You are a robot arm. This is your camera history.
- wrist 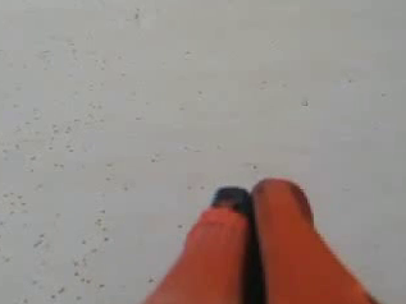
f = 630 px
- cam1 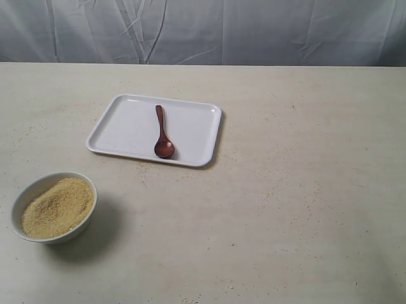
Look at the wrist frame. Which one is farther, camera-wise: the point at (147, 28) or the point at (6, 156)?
the point at (147, 28)
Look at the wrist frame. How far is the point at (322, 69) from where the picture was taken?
43.7 centimeters
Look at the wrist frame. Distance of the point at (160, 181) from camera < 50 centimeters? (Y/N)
Y
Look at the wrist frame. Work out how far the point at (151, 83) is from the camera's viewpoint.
44.8 centimeters
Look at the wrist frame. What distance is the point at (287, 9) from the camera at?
50.2 centimeters
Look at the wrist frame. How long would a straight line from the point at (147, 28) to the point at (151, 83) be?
7.7 centimeters
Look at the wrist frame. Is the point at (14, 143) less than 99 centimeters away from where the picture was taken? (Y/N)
Y
